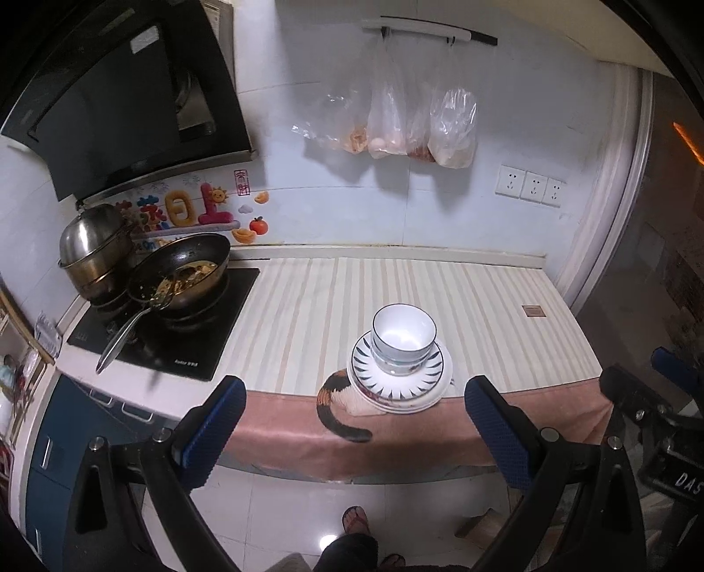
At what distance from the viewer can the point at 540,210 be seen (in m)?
0.67

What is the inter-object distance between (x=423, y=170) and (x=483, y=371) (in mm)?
517

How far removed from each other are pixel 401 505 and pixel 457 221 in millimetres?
1107

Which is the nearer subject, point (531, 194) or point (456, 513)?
point (531, 194)

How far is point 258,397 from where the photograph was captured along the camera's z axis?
475mm

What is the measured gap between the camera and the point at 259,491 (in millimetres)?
905

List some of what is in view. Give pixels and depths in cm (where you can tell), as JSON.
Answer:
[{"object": "wok", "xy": [185, 273], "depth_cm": 64.6}, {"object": "steel pot", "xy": [91, 247]}, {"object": "striped counter cloth", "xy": [308, 299], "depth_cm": 68.6}, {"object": "stove", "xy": [167, 335], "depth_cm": 57.6}]

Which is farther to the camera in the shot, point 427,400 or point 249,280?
point 249,280

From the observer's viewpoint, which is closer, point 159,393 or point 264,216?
point 159,393

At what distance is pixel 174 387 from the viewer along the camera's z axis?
0.47m

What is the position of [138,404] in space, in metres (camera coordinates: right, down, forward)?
(-0.490, 0.238, 0.431)

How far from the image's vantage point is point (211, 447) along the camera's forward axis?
2.96 inches

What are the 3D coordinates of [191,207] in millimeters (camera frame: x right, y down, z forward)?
(-521, -293, 713)

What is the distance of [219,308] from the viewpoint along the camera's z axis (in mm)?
655

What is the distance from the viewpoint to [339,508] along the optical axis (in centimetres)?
87.1

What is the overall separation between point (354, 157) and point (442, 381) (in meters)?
0.56

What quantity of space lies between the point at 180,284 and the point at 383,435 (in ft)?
2.00

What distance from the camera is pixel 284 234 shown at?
79.0 cm
